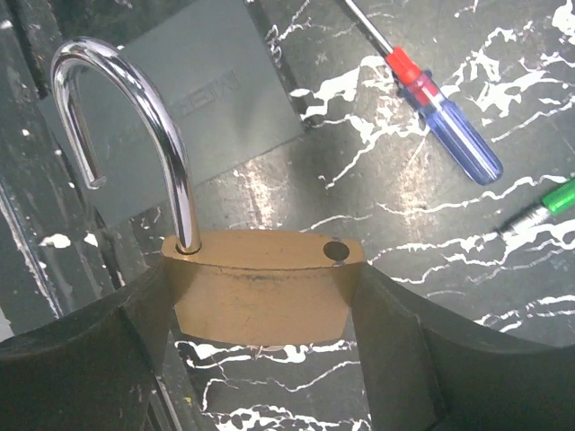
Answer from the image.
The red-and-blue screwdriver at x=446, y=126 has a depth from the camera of 24.3 cm.
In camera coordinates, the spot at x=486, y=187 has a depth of 26.5 cm.
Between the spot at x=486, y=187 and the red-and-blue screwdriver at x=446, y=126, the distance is 5.5 cm.
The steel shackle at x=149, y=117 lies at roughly 10.4 cm from the camera.
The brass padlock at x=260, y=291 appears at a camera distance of 12.5 cm.
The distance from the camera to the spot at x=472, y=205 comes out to 26.9 cm.
